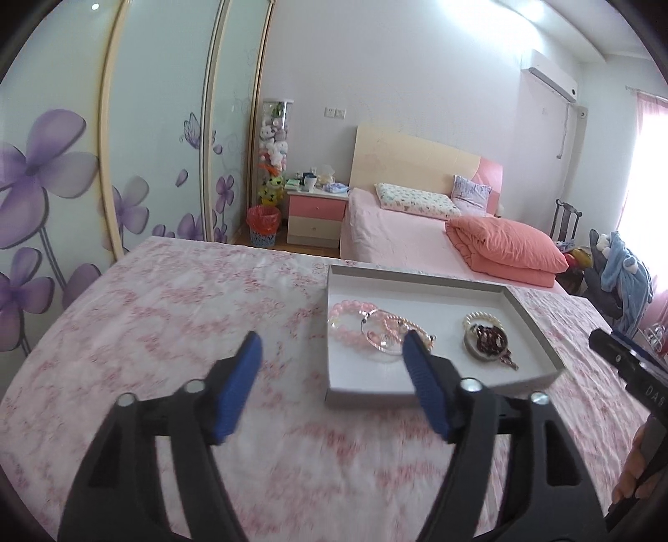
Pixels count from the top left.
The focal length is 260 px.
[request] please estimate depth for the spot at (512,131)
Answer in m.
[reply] Roughly 1.82 metres.
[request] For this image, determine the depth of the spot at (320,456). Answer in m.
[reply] Roughly 0.17 metres.
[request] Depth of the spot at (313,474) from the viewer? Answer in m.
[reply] Roughly 0.16 metres.
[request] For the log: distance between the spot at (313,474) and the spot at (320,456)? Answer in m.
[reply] Roughly 0.02 metres.
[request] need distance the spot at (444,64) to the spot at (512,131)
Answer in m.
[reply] Roughly 0.95 metres.
